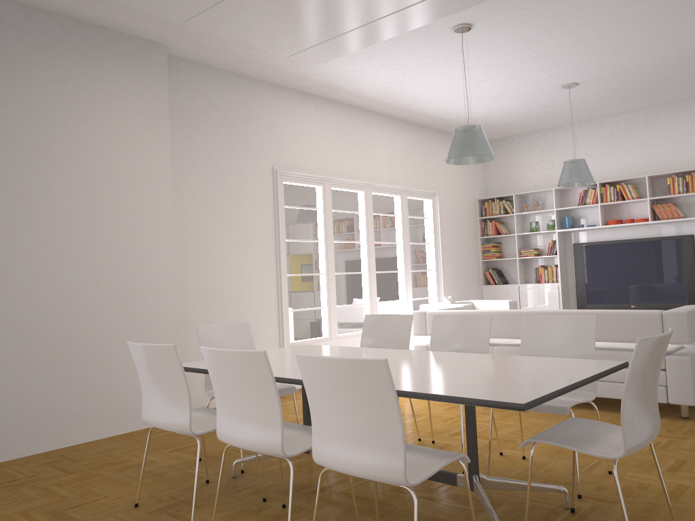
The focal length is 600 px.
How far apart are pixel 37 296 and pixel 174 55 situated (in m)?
2.70

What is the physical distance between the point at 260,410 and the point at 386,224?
5.86 m

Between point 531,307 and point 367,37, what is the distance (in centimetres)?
576

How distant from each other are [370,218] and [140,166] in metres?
3.45

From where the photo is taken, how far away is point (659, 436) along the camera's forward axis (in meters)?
4.27

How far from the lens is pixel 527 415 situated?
5.08 meters

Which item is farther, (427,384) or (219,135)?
(219,135)

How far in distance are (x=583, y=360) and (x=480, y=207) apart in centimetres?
719

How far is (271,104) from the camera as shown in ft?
22.5

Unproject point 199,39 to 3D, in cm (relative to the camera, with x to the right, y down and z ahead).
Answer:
(-138, -193, 558)

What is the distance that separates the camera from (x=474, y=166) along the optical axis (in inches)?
401

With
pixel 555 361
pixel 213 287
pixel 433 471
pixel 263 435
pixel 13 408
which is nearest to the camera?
pixel 433 471

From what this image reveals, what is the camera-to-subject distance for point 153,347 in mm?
3113

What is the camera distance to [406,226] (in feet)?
28.3

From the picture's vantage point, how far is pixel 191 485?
3683mm

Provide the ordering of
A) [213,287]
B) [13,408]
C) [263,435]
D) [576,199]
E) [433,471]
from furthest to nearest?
[576,199]
[213,287]
[13,408]
[263,435]
[433,471]

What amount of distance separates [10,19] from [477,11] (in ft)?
12.5

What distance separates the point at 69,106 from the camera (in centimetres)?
495

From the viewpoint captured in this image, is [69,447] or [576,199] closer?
[69,447]

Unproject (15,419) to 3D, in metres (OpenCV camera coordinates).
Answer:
(-2.47, 1.28, 4.48)

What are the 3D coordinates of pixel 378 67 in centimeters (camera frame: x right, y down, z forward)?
(34, -196, 654)

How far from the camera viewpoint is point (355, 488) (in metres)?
3.50

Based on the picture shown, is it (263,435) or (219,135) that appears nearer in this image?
(263,435)
